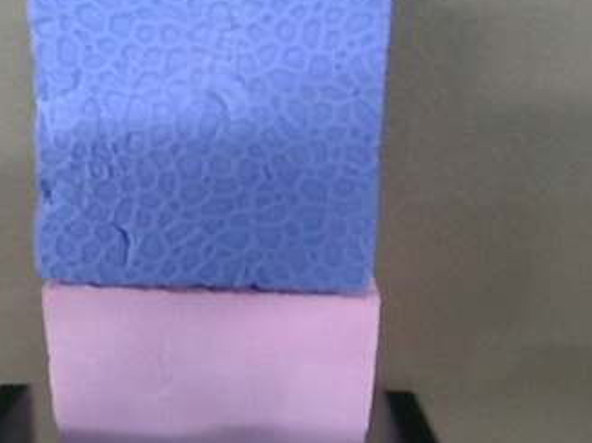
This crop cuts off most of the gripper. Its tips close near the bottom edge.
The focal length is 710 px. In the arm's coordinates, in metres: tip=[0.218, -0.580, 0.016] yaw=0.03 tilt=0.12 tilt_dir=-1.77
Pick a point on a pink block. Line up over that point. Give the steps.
Pink block: pixel (209, 433)
Going straight down, the gripper lands at: (206, 435)
Offset right in the picture ~ 0.004 m
Offset up in the picture ~ 0.021 m
Picture right, in the arm's axes = (cos(yaw), sin(yaw)) = (cos(0.03), sin(0.03)) = (1.000, 0.030)
Picture up, in the arm's axes = (-sin(yaw), cos(yaw)) = (-0.030, 1.000)
Move = offset right * picture right + offset up * picture up = 0.004 * (1.000, 0.030) + 0.021 * (-0.030, 1.000) = (0.003, 0.021) m
Target = tip + move = (0.218, -0.580) + (0.003, 0.021) = (0.221, -0.559) m
Length of the move = sqrt(0.003**2 + 0.021**2) = 0.021 m
Lined up to begin with (within 0.02 m)? 0.021 >= 0.02, so no
